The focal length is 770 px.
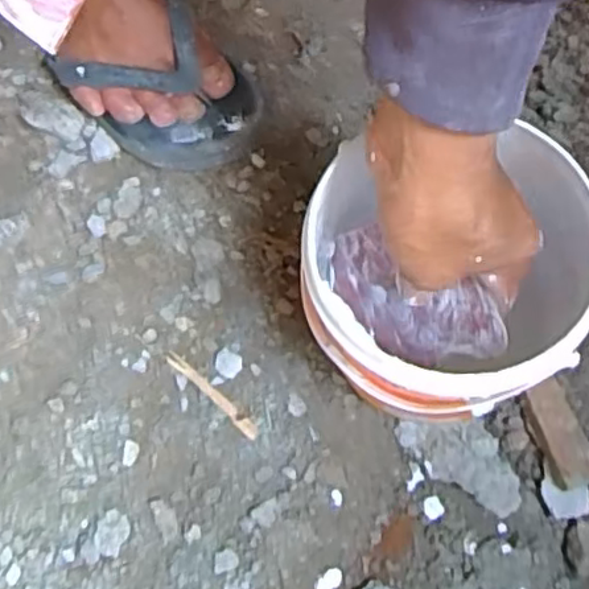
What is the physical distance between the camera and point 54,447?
1.749ft

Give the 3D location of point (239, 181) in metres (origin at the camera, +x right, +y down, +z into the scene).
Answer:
(-0.042, -0.087, 0.590)

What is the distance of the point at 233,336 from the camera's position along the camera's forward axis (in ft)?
1.807

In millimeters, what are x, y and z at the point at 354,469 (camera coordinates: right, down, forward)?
(40, 116, 523)

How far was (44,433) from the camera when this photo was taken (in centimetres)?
53.6

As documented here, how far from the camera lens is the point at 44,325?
0.553m

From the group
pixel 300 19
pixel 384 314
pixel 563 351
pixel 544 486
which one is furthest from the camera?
pixel 300 19

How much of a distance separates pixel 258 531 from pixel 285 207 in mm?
232

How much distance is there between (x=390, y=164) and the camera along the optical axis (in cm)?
34.4

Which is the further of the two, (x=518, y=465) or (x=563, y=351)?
(x=518, y=465)

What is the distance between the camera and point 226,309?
0.556 meters

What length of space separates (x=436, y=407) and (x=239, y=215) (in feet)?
0.739

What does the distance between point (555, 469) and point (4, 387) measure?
376 mm

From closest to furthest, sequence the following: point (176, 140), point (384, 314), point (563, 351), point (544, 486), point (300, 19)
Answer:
point (563, 351), point (384, 314), point (544, 486), point (176, 140), point (300, 19)

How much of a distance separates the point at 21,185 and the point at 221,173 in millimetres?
156

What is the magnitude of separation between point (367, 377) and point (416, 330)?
3.9 centimetres

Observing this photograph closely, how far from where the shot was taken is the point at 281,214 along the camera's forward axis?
58.5 centimetres

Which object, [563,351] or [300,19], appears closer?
[563,351]

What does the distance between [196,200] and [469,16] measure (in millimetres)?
346

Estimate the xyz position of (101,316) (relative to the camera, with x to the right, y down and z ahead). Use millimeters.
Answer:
(-140, 16, 557)

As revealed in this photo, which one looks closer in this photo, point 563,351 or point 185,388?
point 563,351

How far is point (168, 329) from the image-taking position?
21.82 inches

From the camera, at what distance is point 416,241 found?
351 mm
